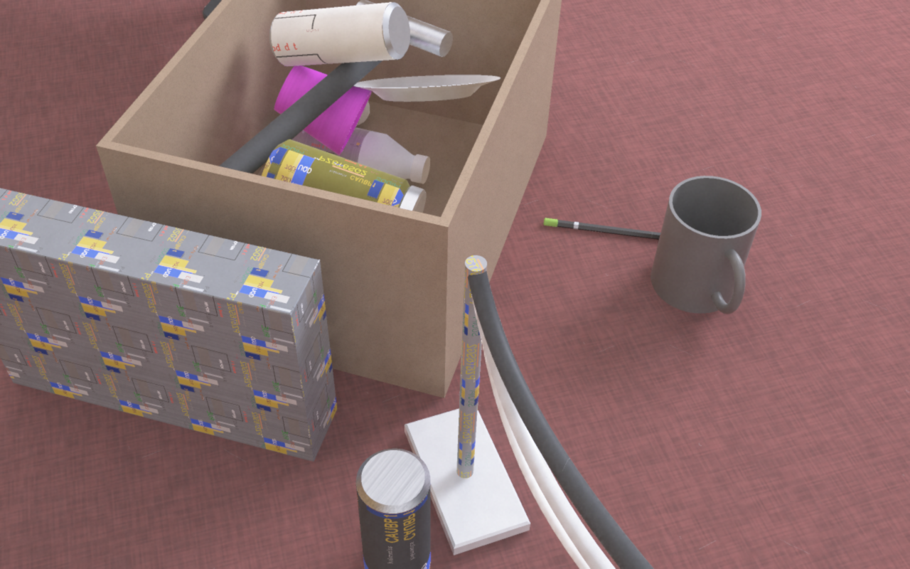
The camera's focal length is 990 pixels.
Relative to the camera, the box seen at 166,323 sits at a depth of seventy-seven centimetres.
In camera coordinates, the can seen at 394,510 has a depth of sixty-eight centimetres.
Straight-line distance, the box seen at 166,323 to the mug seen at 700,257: forty-nine centimetres.
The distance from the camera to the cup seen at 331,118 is one hundred centimetres.
